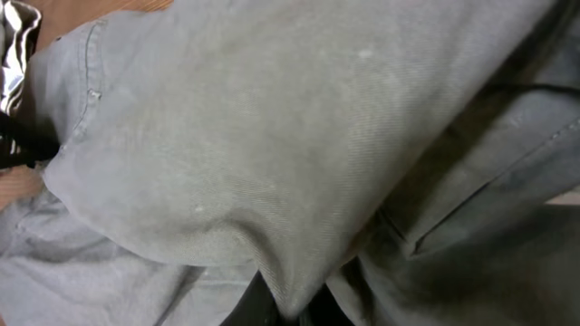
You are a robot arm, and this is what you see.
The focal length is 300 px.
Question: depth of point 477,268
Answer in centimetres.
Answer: 12.4 centimetres.

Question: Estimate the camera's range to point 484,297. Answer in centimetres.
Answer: 12.1 centimetres.

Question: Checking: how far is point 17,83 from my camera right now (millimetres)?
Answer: 403 millimetres.

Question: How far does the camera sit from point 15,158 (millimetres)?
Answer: 281 millimetres.

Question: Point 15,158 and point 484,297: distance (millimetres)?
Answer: 384 millimetres.

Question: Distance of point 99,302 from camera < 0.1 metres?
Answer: Nope.

